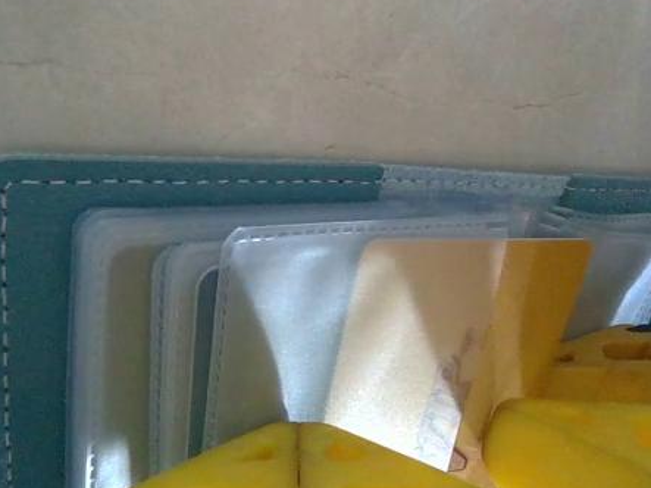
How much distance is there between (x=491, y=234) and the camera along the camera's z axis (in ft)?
0.330

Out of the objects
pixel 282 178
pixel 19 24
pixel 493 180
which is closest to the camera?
pixel 19 24

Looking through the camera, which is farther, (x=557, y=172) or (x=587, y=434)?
(x=557, y=172)

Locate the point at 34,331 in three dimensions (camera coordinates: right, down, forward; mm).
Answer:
(-38, 12, 74)

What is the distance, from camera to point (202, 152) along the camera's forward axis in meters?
0.079

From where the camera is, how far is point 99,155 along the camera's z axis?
0.072 metres

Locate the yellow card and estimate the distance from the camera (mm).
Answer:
[537,302], 110 mm

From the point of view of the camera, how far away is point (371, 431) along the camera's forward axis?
0.104 meters

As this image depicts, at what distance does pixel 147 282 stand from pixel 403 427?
0.185 feet

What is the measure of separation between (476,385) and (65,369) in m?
0.073

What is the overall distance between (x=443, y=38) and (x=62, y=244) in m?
0.064

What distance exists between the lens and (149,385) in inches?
3.27

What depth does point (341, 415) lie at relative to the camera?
100 mm

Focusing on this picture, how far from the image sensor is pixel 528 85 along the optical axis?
0.344 feet

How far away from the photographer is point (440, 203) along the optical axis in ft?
0.330

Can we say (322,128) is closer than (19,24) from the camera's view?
No

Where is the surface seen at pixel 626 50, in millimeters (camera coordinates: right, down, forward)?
(58, -38, 114)

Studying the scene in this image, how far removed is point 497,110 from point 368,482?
6.7cm
